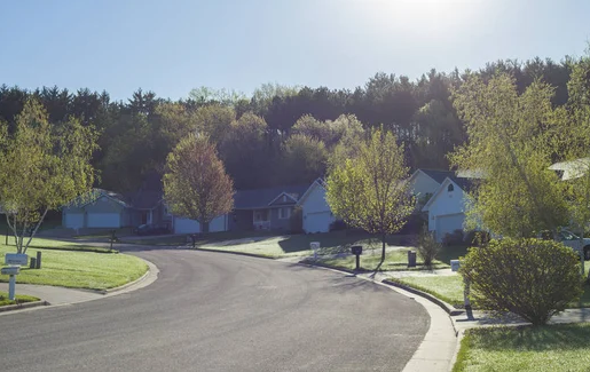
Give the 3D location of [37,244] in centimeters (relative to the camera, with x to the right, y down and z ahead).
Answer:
(-1933, 439, 4845)

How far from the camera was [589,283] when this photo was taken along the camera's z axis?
21.6 meters

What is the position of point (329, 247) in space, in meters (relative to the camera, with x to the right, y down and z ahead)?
(2.60, 4.68, 48.17)

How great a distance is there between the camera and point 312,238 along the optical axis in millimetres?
55612

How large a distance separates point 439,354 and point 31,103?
96.5 ft

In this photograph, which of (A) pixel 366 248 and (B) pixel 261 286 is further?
(A) pixel 366 248

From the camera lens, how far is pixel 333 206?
44.0 meters

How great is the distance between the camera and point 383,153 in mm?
39927

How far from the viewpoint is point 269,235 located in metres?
64.6

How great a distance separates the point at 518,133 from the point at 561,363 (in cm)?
1782

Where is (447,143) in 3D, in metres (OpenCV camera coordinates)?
(17.39, -4.84, 72.35)

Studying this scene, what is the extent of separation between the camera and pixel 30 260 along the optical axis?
93.5 feet

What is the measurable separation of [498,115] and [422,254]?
10.1m

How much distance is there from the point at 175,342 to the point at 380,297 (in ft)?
34.1

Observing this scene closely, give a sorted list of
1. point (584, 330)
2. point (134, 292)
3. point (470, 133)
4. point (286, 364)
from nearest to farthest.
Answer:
point (286, 364), point (584, 330), point (134, 292), point (470, 133)

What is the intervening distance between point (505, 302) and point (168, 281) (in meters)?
16.4

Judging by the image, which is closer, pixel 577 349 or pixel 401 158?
pixel 577 349

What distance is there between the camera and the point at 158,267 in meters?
34.0

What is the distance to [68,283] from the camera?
23077 mm

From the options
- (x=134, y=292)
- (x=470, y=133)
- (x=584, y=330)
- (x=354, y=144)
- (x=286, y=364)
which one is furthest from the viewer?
(x=354, y=144)

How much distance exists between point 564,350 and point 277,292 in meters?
12.8

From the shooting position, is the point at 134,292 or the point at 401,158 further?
the point at 401,158

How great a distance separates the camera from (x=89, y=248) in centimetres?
4565
